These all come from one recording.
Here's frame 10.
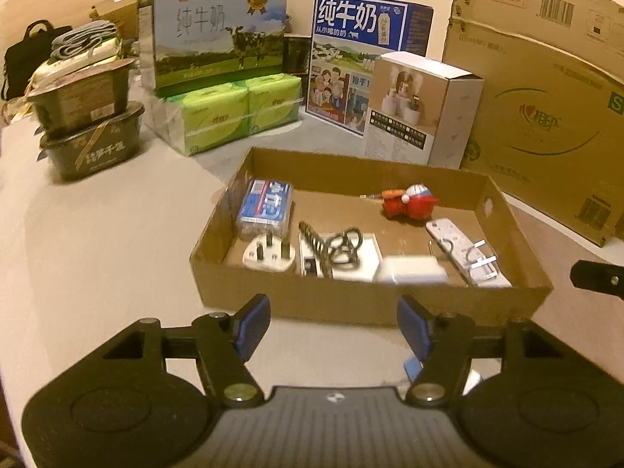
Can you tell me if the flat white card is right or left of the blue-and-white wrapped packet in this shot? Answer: right
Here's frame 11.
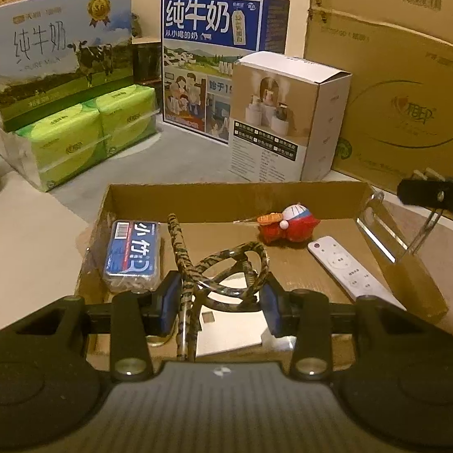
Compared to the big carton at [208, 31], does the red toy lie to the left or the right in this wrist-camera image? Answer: right
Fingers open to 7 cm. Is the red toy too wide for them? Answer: no
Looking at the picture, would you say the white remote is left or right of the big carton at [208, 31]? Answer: right
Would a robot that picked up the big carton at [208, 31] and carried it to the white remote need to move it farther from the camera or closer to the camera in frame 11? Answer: closer
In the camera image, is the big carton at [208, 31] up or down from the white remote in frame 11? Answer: up
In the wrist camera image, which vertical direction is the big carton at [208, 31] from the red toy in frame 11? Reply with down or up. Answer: up
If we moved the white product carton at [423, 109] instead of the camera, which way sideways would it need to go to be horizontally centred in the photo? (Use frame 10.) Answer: left
